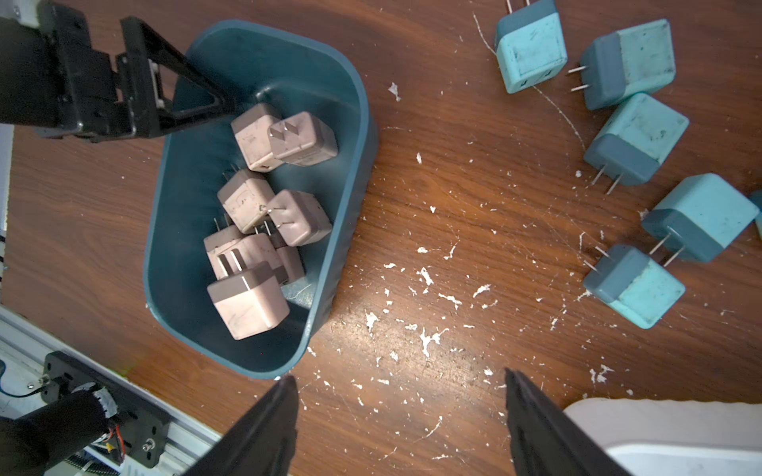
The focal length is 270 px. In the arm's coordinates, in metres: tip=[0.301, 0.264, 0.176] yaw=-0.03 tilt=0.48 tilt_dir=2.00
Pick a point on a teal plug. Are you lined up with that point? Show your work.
Teal plug: at (530, 47)
Going straight down, the gripper lands at: (431, 291)
Error right in the image ~ 0.072 m
Error up in the image ~ 0.178 m
Image right, in the arm's axes = (cos(yaw), sin(yaw)) = (cos(-0.03), sin(-0.03)) = (1.000, -0.030)
Image up, in the arm's axes = (-sin(yaw), cos(yaw)) = (0.030, 1.000)
Move = error right * image right + error up * image up = 0.072 * (1.000, -0.030) + 0.178 * (0.030, 1.000) = (0.077, 0.176) m
Goal = tip + move = (0.301, 0.264) + (0.077, 0.176) = (0.378, 0.440) m
Distance to move = sqrt(0.077**2 + 0.176**2) = 0.192 m
Lined up (within 0.02 m)? 0.192 >= 0.02, so no
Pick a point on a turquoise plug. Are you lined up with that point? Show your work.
Turquoise plug: at (628, 280)
Going straight down, the gripper lands at: (431, 291)
Error right in the image ~ 0.142 m
Error up in the image ~ 0.020 m
Image right, in the arm's axes = (cos(yaw), sin(yaw)) = (cos(-0.03), sin(-0.03)) = (1.000, -0.030)
Image up, in the arm's axes = (-sin(yaw), cos(yaw)) = (0.030, 1.000)
Move = error right * image right + error up * image up = 0.142 * (1.000, -0.030) + 0.020 * (0.030, 1.000) = (0.143, 0.016) m
Goal = tip + move = (0.301, 0.264) + (0.143, 0.016) = (0.444, 0.280) m
Distance to move = sqrt(0.143**2 + 0.016**2) = 0.144 m
Lined up (within 0.02 m)? 0.144 >= 0.02, so no
